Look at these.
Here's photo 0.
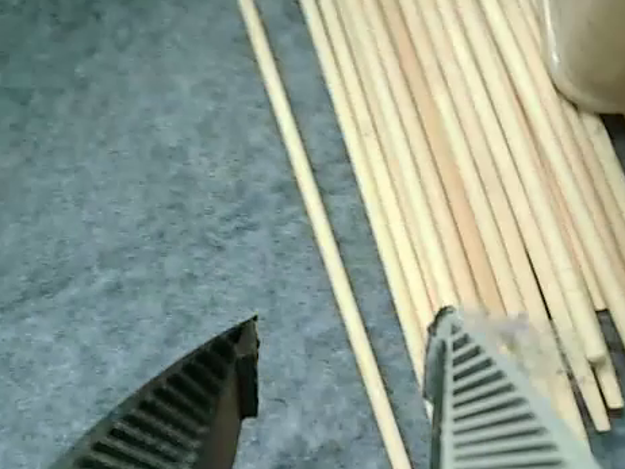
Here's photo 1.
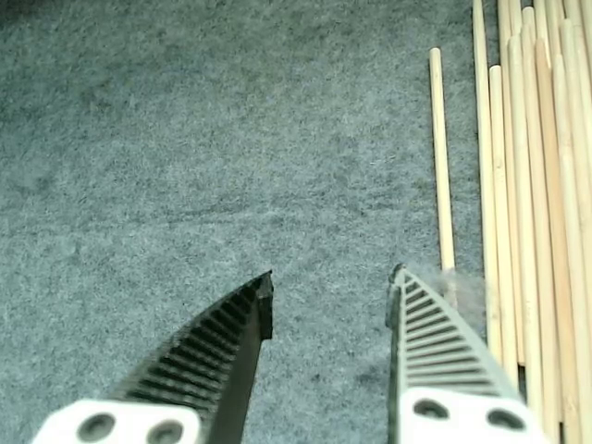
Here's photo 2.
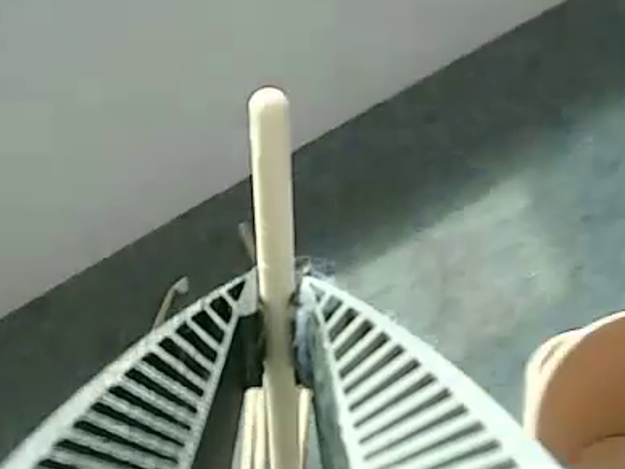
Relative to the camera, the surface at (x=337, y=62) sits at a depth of 18.7 inches.
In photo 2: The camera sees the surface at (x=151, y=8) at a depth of 15.1 inches.
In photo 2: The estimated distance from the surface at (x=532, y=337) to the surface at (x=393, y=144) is 6.5 inches.
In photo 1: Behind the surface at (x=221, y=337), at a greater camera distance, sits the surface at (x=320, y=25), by 5.5 inches.
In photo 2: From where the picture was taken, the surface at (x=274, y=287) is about 5.3 inches away.
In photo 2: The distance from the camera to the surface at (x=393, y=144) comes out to 19.7 inches.
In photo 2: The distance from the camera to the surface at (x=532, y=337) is 15.9 inches.
